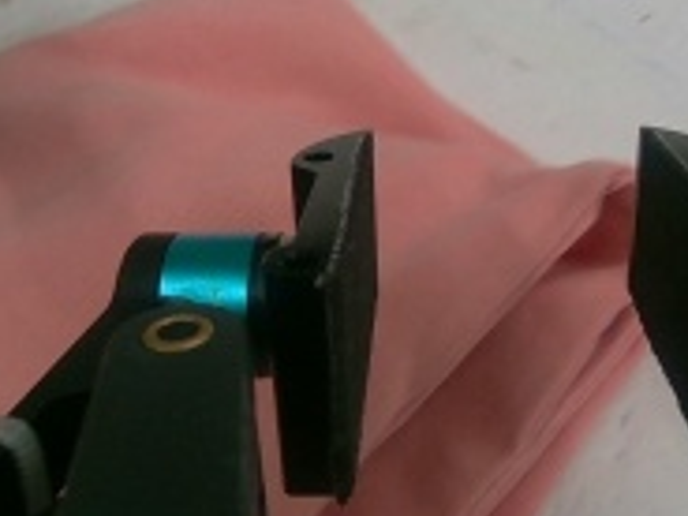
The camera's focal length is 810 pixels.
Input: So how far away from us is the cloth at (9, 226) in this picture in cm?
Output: Looks like 18.4 cm.
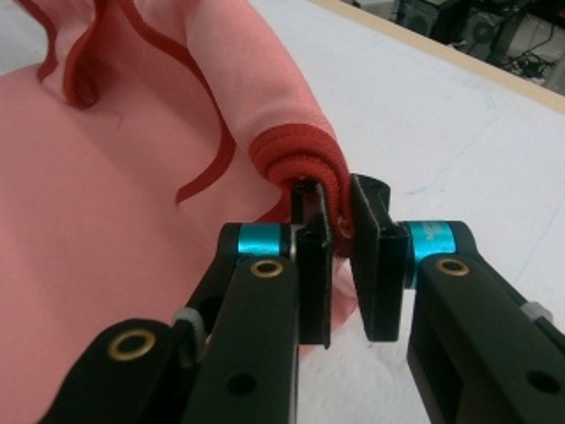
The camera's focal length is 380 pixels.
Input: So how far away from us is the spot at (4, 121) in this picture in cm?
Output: Looks like 26.4 cm.
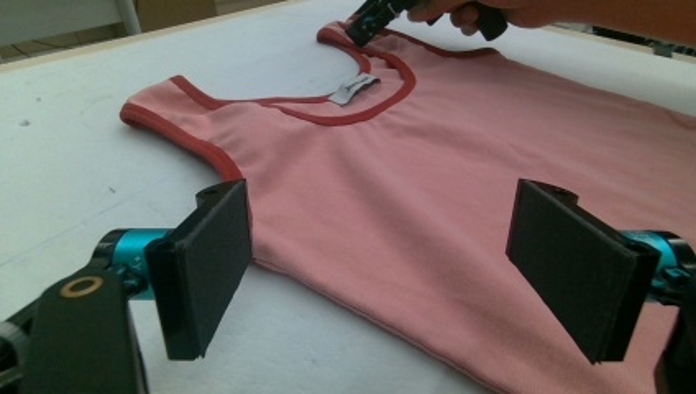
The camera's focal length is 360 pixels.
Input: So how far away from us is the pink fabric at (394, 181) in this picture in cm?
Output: Looks like 19.9 cm.
